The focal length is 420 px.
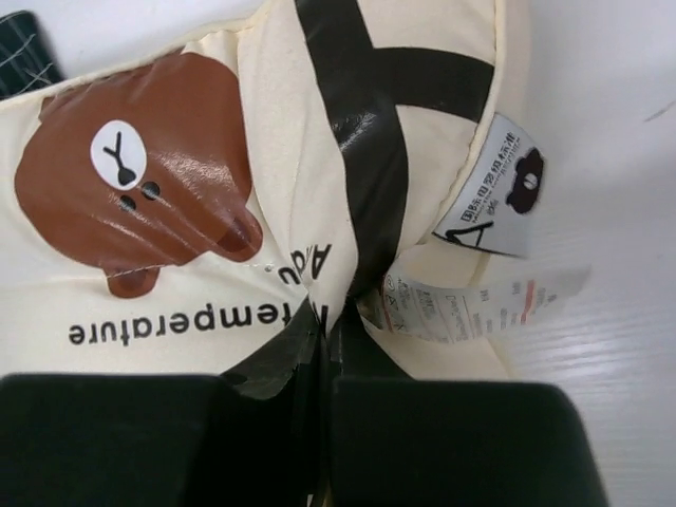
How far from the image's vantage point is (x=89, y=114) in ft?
0.549

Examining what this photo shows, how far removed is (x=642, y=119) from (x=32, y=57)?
0.307 meters

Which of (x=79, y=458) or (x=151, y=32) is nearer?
(x=79, y=458)

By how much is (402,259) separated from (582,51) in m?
0.121

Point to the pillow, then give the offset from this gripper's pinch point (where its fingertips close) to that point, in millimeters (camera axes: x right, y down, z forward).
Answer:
[275,137], offset (-19, -57, -9)

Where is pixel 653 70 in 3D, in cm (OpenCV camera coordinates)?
(12.1, -7.2, 16.3)

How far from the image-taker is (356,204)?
124mm

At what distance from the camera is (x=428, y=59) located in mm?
129

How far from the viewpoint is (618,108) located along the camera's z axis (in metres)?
0.168

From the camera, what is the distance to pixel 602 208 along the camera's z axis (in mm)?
176

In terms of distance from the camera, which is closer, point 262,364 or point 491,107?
point 262,364

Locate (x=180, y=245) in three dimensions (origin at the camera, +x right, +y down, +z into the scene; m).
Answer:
(-0.067, -0.002, 0.166)

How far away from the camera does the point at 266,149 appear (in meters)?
0.143

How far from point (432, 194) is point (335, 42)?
57 millimetres

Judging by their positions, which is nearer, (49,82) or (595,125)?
(595,125)

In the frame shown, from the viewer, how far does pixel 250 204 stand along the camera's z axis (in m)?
0.156

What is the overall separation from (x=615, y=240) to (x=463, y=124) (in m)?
0.098

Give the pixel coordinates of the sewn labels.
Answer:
(475,285)

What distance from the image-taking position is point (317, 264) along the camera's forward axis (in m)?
0.127
